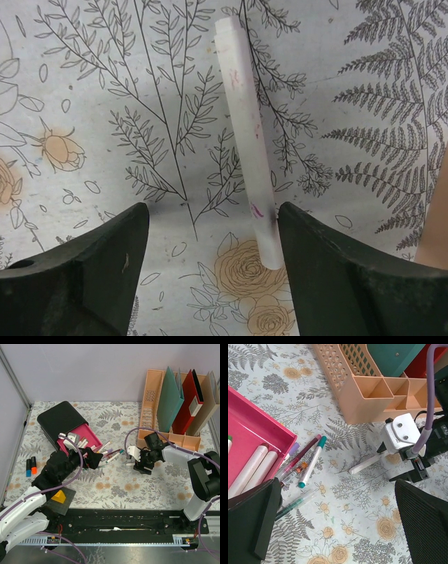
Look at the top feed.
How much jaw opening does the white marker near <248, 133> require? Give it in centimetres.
1.3 cm
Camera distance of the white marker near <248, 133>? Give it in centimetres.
13.4 cm
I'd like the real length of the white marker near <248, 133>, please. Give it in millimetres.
122 mm
